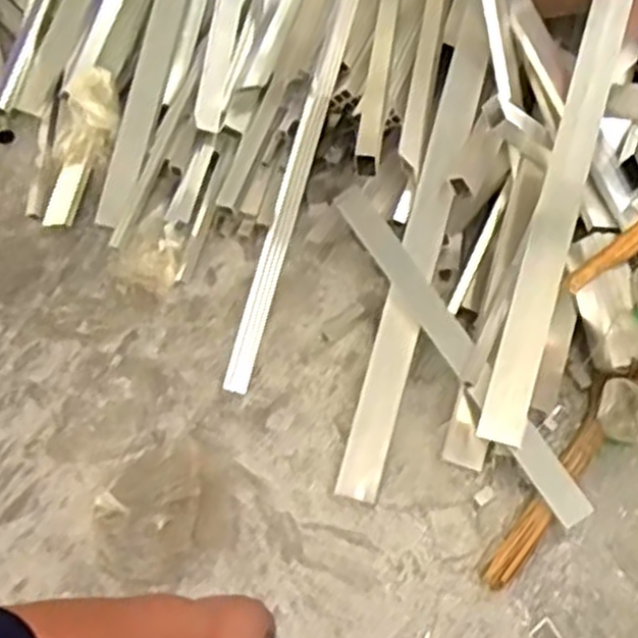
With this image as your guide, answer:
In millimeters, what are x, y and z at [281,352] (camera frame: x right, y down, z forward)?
(-78, 73, 1796)

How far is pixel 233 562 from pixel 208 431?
28.8cm

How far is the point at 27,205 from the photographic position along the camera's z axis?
2.156m

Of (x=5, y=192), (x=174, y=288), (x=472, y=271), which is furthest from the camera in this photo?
(x=5, y=192)

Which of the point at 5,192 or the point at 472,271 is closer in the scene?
the point at 472,271

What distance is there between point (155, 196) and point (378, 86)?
0.658m

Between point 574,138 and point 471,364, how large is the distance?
508mm

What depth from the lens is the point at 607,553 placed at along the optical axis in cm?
141.2

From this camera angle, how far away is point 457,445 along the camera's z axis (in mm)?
1556

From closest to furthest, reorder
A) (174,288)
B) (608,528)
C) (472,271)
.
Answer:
(608,528) < (472,271) < (174,288)

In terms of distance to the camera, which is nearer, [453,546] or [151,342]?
[453,546]

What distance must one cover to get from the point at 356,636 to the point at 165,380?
28.01 inches

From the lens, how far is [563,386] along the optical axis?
5.193 ft

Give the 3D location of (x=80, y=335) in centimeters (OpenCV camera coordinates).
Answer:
(-54.0, 3.8, 191.6)

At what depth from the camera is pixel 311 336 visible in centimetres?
180.2

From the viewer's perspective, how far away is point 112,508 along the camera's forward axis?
1624mm

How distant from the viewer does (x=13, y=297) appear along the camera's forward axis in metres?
2.046

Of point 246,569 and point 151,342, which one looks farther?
point 151,342

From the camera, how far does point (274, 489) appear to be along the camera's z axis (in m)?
1.617

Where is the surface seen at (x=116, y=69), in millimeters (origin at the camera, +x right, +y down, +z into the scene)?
(-512, -641, 2130)

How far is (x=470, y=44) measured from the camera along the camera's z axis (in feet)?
5.775

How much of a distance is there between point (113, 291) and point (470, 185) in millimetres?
876

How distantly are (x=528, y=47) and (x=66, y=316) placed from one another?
48.78 inches
